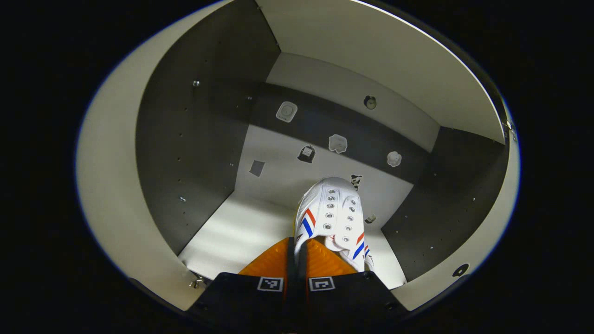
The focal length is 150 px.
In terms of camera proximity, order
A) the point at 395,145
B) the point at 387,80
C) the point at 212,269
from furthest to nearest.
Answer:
the point at 395,145 > the point at 387,80 > the point at 212,269

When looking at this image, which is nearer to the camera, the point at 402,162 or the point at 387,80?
the point at 387,80

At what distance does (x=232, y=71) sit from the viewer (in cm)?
15.0

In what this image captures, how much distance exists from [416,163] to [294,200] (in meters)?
0.377

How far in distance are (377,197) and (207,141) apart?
1.426 feet

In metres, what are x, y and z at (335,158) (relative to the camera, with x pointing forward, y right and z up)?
(0.347, 0.095, 0.029)

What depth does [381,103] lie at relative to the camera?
28.0 cm

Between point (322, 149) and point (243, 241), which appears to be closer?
point (243, 241)

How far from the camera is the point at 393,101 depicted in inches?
10.70

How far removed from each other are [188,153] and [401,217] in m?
0.528

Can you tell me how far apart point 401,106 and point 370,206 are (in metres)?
0.329

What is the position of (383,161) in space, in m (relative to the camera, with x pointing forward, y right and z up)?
(0.336, 0.224, 0.024)

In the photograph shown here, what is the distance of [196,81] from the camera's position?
3.95 inches

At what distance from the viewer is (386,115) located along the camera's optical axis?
11.41 inches

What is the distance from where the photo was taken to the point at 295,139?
33.8cm

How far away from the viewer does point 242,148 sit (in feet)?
1.150

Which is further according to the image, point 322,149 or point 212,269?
point 322,149

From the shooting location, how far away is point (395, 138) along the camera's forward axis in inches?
12.17

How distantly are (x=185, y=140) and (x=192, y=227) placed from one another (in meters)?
0.176

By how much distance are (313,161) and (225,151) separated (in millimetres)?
200

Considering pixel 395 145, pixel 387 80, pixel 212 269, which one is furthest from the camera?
pixel 395 145

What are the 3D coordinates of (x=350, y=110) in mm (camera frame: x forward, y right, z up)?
(298, 123, 153)

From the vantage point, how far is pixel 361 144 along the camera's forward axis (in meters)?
0.327
